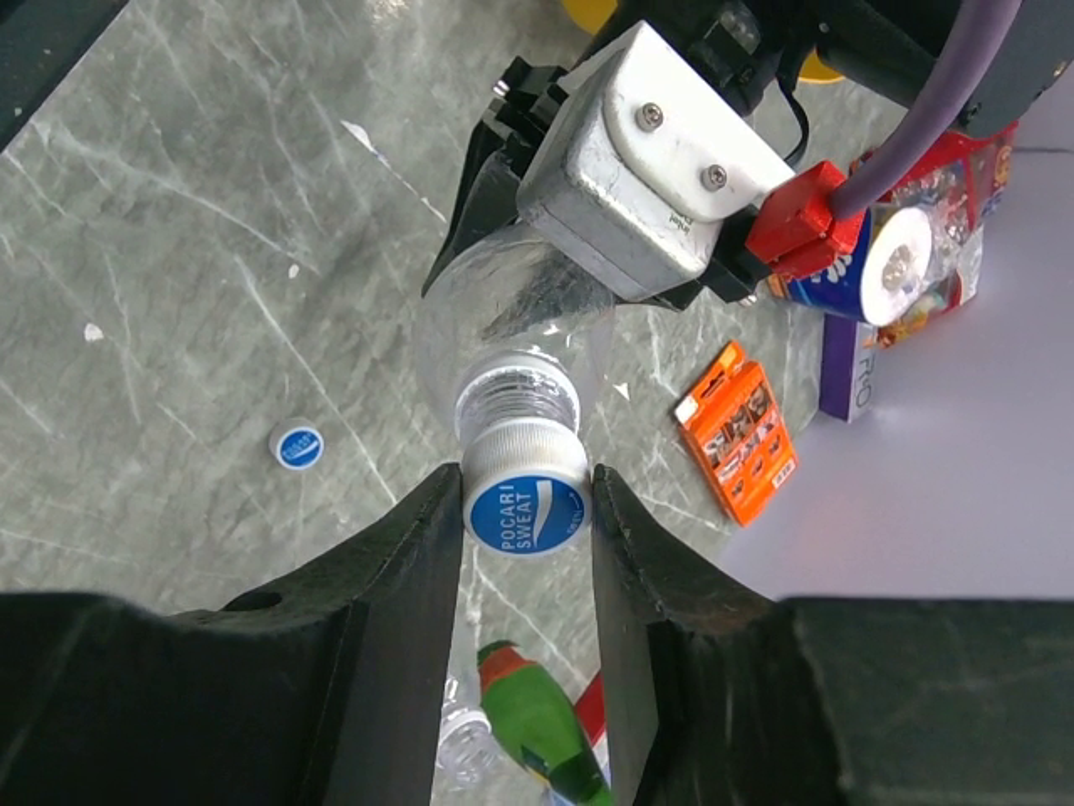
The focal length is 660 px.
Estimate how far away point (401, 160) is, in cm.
39.9
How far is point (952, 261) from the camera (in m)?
0.71
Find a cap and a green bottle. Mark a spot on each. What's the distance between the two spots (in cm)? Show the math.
Cap: pixel (527, 487), depth ≈ 13.7 cm
Green bottle: pixel (527, 706), depth ≈ 53.7 cm
Difference in the image plane ≈ 23.3 cm
Depth difference = 53.7 - 13.7 = 40.0 cm
Total distance = sqrt(difference in the image plane^2 + depth difference^2) = sqrt(23.3^2 + 40.0^2) = 46.3 cm
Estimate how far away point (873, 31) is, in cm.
17.4
